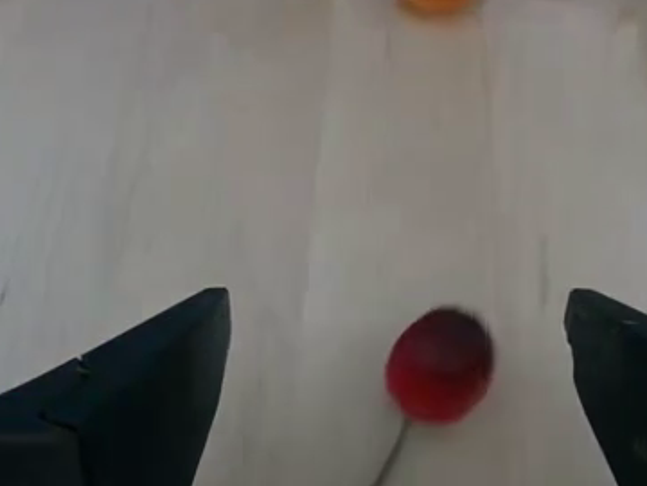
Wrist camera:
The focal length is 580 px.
camera-nearest of the surface at (31, 225) and the surface at (72, 407) = surface at (72, 407)
the surface at (342, 440) depth value (cm) = 12.7
measured distance the surface at (514, 128) to the surface at (342, 440) (cm) = 9.5
